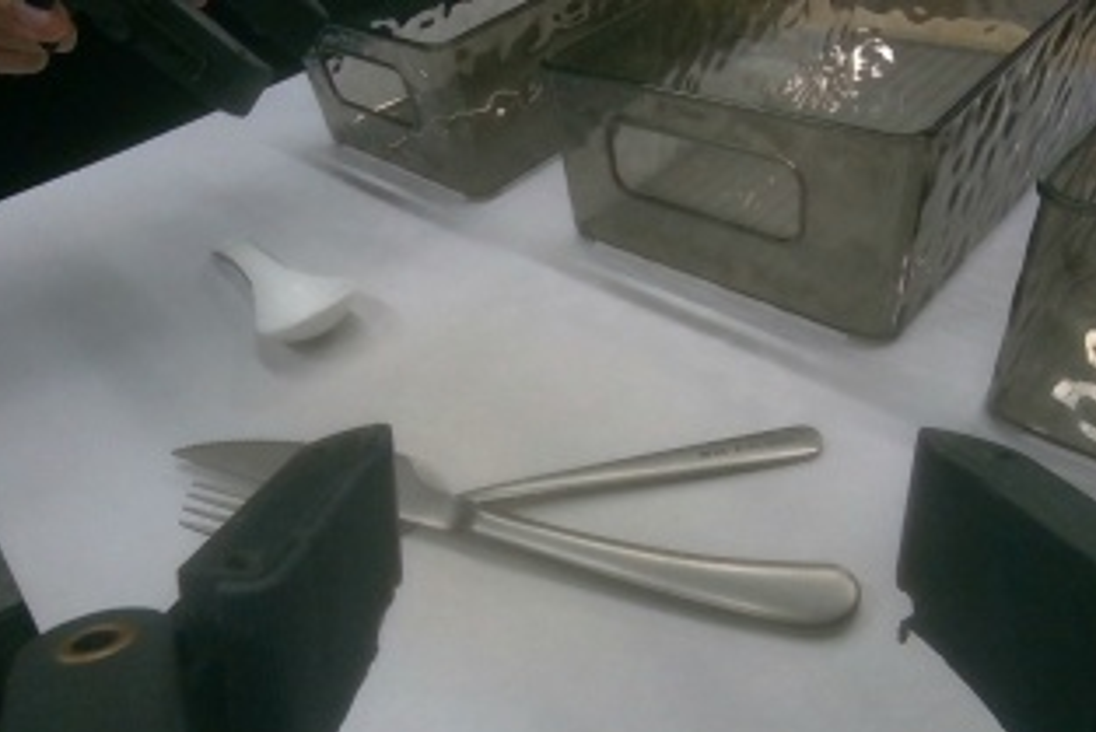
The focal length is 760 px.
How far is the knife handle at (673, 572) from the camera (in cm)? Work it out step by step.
Real span: about 9.8 cm
Opposite edges: (506, 545), (855, 602)
Span in pixels = sqrt((855 - 506)^2 + (602 - 545)^2) = 354 px
Depth = focal length * real span / span in pixels = 760 * 9.8 / 354 = 21.0 cm
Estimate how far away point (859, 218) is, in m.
0.23
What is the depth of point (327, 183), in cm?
41.8
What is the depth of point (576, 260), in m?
0.33
